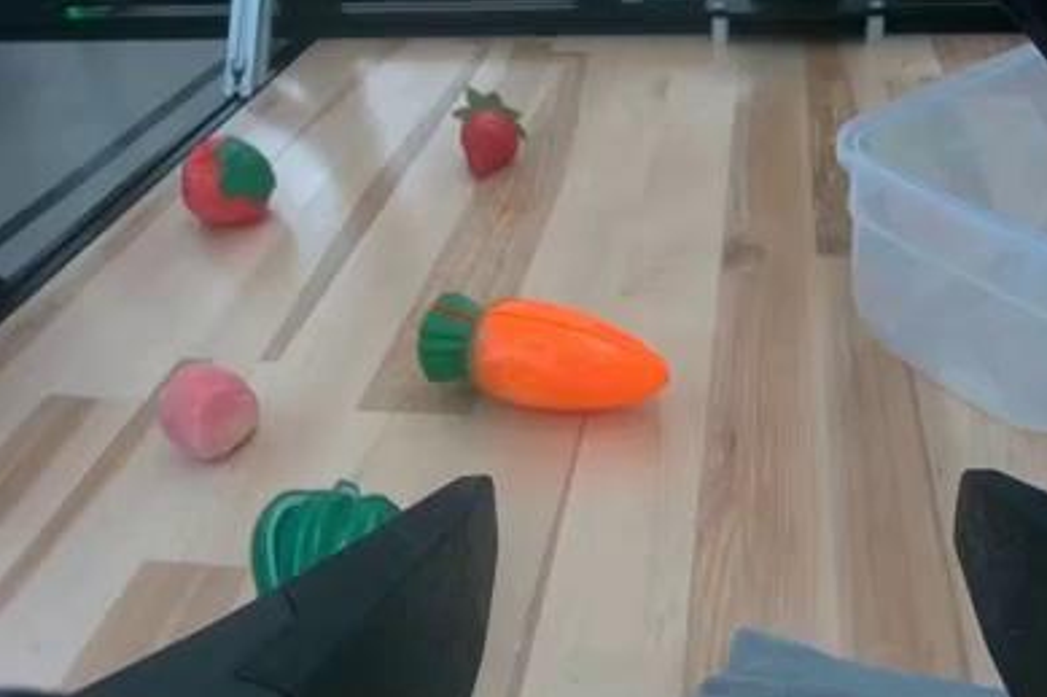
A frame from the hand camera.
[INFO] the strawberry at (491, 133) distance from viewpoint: 18.2 inches
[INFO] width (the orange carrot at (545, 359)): 1.5 inches
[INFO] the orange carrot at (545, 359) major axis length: 3.6 inches
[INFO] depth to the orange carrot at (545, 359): 12.1 inches
